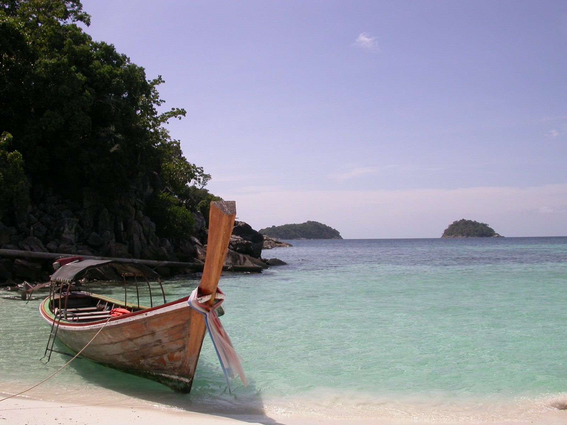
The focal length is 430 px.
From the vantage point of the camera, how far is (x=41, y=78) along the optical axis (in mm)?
17922

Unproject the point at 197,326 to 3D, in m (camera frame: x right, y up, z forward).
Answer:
(-1.04, -1.39, 5.25)

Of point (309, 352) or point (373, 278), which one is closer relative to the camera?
point (309, 352)

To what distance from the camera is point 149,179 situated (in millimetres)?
25750

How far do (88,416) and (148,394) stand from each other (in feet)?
3.08

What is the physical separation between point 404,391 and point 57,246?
52.8 feet

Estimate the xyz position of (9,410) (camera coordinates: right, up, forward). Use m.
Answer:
(-3.14, -2.27, 4.95)

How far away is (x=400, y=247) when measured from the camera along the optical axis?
78.6m

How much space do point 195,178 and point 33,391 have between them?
97.5 feet

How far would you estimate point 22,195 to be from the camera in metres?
16.7

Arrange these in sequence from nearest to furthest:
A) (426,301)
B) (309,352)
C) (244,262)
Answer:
1. (309,352)
2. (426,301)
3. (244,262)

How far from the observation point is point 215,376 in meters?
6.64

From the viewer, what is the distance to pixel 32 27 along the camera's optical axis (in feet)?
63.9

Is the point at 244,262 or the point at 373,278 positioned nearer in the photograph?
the point at 373,278

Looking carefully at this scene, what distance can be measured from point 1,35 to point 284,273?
58.4ft

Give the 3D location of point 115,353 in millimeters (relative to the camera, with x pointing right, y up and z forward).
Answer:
(-2336, -1967, 6008)

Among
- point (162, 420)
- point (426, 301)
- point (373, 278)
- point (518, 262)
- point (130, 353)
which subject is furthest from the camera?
point (518, 262)

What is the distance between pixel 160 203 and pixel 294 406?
67.6 feet

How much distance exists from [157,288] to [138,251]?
4.79 meters

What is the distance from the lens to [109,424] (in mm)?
4609

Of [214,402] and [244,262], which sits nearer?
[214,402]

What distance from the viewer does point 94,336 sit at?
6.08 m

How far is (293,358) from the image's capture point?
777cm
